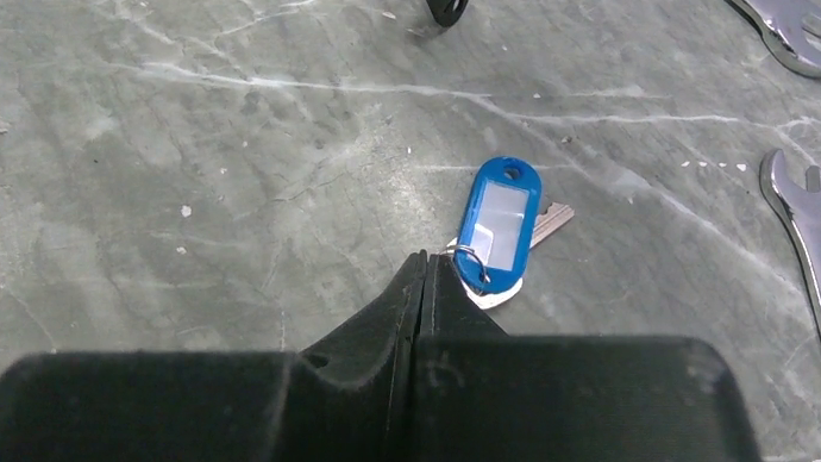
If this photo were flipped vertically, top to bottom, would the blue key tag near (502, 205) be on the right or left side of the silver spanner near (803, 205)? left
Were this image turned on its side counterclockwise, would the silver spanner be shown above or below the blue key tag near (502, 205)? above
